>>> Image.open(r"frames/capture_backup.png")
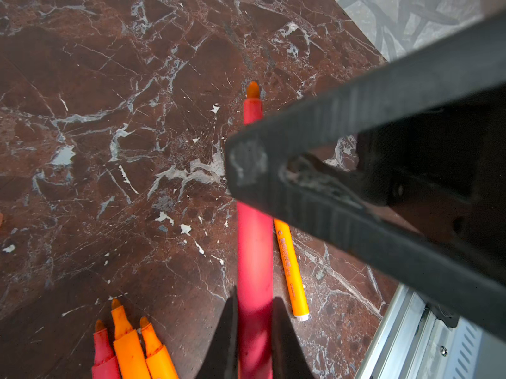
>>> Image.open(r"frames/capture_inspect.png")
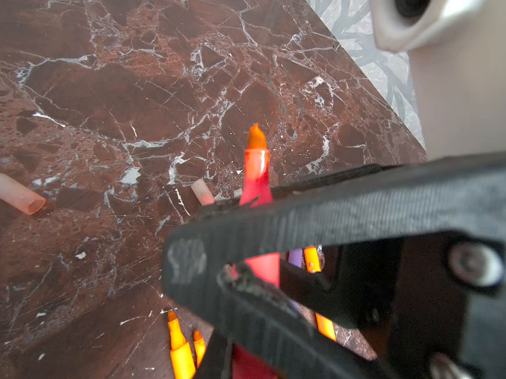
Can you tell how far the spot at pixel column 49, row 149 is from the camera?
roughly 203 millimetres
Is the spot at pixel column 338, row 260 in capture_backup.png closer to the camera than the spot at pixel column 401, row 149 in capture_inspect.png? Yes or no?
yes
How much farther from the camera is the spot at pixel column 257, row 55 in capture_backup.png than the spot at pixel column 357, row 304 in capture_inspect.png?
230 millimetres
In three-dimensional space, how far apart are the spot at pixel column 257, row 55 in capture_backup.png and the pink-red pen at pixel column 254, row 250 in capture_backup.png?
roughly 320 millimetres
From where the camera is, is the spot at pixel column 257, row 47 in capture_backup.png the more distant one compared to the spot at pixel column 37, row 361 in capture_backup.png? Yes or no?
yes
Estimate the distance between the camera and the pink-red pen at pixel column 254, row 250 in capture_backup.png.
roughly 84 millimetres
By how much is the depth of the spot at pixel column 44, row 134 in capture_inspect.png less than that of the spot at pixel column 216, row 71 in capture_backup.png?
80 millimetres
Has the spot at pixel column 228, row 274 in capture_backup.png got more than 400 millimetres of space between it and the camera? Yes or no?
no
